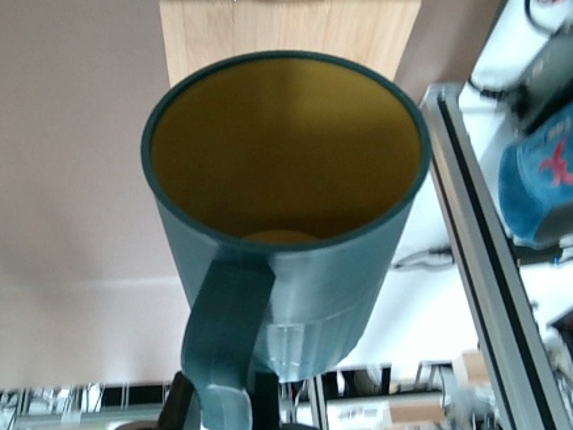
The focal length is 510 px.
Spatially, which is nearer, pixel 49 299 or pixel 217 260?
pixel 217 260

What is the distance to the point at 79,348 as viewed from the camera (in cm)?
122.9

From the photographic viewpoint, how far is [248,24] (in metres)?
0.473

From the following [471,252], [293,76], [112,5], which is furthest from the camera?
[471,252]

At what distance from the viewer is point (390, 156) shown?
164 millimetres

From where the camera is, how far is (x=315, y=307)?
5.51 inches

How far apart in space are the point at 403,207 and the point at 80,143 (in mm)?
560

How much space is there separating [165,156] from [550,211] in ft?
1.907

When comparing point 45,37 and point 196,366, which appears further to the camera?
point 45,37

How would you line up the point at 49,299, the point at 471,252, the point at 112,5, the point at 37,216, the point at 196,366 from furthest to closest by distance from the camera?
the point at 49,299 > the point at 37,216 > the point at 471,252 > the point at 112,5 > the point at 196,366

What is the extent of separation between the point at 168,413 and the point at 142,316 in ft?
3.340

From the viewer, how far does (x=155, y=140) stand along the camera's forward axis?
5.93 inches

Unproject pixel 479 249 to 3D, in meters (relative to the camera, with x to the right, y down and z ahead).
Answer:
(0.184, 0.034, 0.497)

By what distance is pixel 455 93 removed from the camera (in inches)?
23.43

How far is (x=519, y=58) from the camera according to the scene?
0.586 metres

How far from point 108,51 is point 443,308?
3.380 ft

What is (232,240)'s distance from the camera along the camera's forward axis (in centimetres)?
12.1

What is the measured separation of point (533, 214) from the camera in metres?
0.637

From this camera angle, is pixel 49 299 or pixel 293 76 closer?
pixel 293 76

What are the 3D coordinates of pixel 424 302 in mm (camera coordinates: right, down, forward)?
(324, 207, 1215)

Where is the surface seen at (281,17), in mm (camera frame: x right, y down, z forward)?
(-5, -181, 472)

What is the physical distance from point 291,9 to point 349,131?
1.078 feet

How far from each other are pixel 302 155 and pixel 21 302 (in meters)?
0.959
